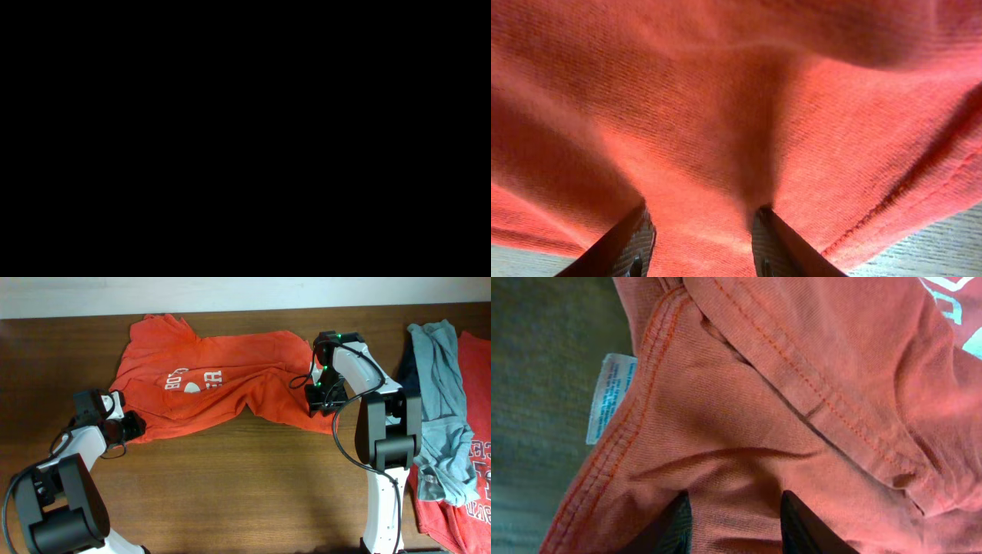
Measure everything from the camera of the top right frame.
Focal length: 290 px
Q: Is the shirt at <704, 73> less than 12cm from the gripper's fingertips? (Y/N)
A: Y.
